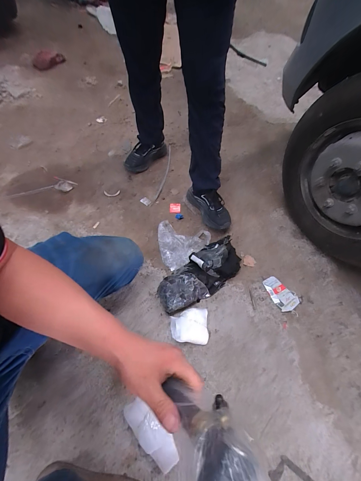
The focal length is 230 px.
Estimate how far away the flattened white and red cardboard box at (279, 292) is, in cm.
83.7
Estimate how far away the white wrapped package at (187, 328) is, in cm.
72.0
